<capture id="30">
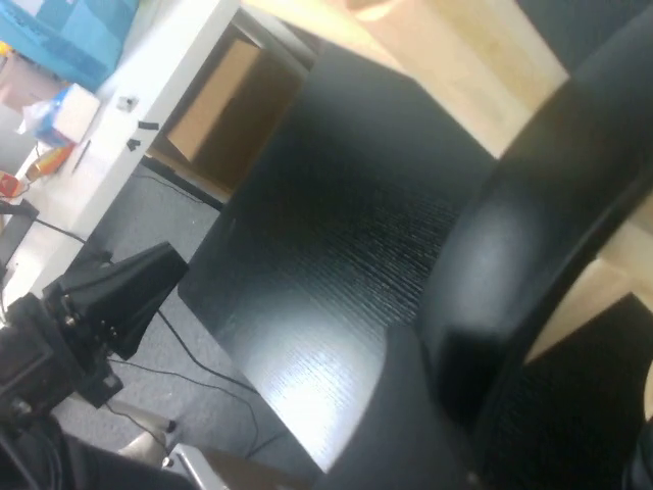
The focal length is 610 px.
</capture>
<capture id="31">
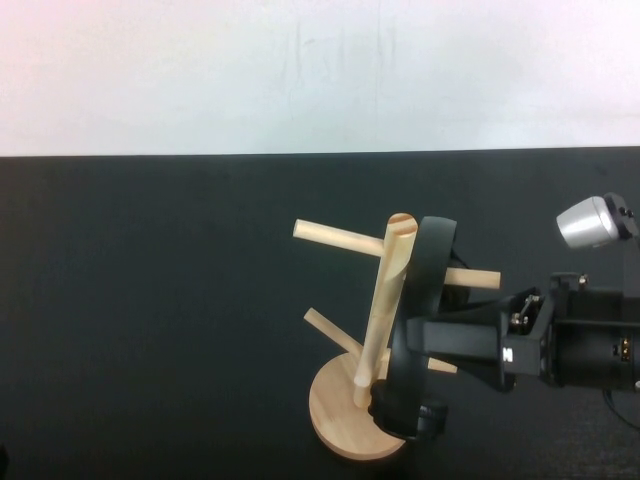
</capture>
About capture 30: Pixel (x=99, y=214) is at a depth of 110.2 centimeters.
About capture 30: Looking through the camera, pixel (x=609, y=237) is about 9.7 centimeters away.
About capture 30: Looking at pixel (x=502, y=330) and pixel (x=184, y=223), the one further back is pixel (x=184, y=223).
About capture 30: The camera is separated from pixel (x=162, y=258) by 42.0 centimeters.
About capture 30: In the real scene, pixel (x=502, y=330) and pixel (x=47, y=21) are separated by 151.5 centimeters, point to point.
